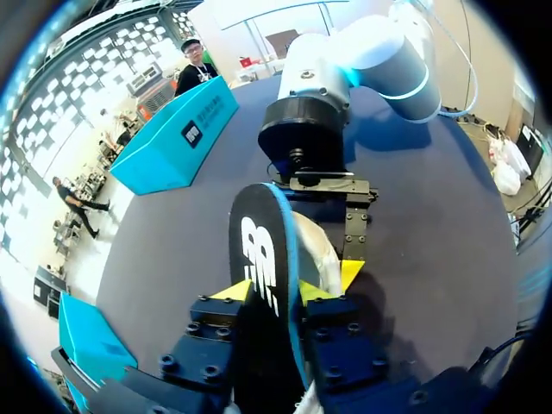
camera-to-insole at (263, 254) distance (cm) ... 10.3
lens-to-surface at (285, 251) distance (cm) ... 8.8
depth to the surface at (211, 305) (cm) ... 7.7
